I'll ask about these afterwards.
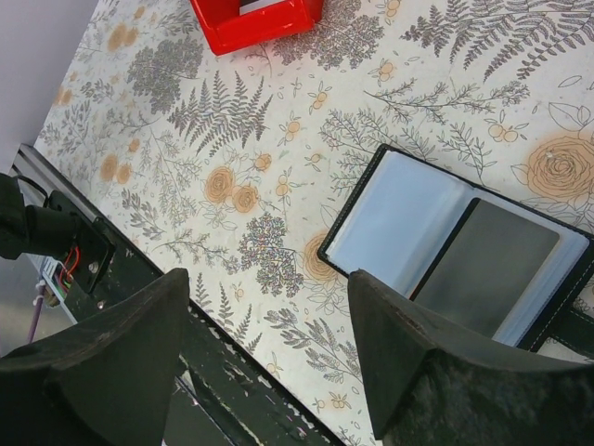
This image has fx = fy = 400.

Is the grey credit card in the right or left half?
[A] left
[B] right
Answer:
[B]
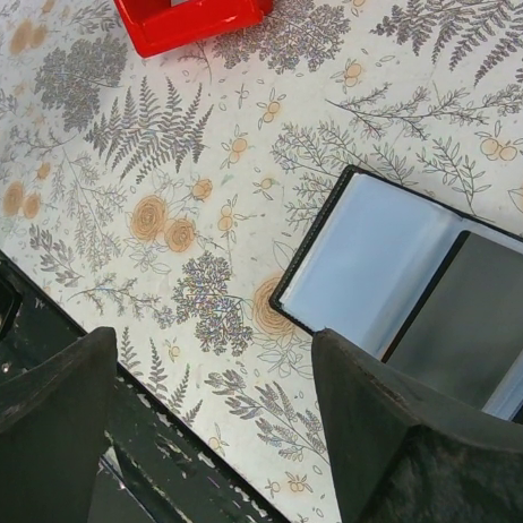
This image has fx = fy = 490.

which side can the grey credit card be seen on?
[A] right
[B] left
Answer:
[A]
